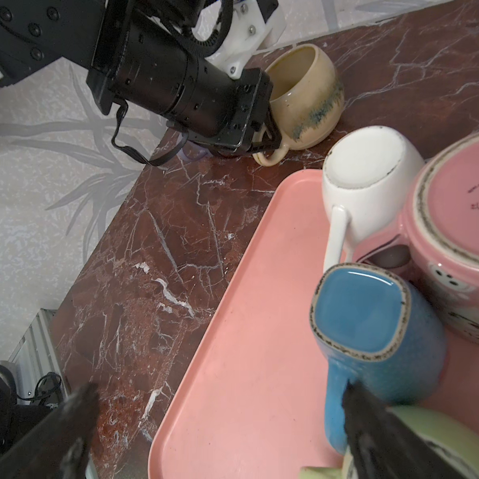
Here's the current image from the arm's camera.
Compared with the white mug @ x=372, y=165, the jaws are further to the left in the image.
Vertical direction of the tray @ x=242, y=426 from the white mug @ x=372, y=165 in the frame: down
Looking at the tray @ x=242, y=426, you'd find the gripper off to the left in this shot.
